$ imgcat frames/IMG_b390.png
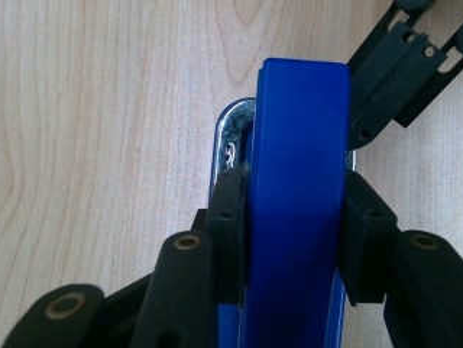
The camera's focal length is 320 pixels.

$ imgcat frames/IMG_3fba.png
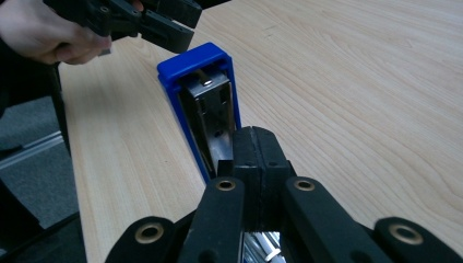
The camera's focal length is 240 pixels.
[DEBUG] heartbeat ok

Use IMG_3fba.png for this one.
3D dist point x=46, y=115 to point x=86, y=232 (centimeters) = 147.9
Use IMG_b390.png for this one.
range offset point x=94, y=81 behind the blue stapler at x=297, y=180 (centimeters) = 7.4
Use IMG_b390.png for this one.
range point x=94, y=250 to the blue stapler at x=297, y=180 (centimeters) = 10.2
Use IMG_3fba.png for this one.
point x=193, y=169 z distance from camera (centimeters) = 21.4
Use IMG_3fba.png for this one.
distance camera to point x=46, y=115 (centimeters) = 132.6
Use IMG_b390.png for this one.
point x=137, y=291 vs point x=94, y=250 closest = point x=137, y=291
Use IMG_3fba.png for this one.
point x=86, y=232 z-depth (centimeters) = 18.5
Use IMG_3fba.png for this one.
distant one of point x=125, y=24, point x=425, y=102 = point x=425, y=102
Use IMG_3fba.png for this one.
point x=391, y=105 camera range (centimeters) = 23.7
